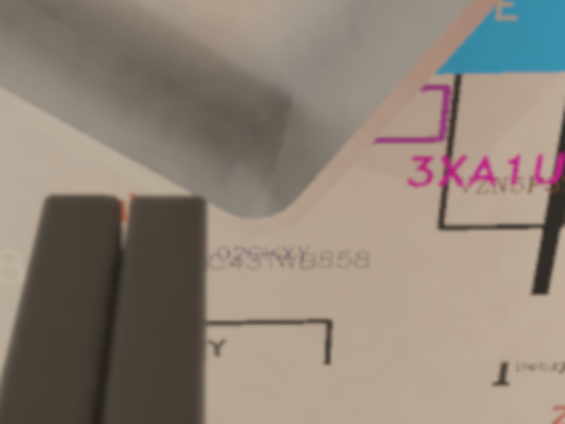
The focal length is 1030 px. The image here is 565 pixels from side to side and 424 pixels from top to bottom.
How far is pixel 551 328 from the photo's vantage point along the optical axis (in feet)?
1.730

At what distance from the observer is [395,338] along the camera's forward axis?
0.526 m

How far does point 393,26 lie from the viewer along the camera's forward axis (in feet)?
1.261

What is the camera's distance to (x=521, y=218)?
1.595 feet

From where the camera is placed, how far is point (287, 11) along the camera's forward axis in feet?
1.354
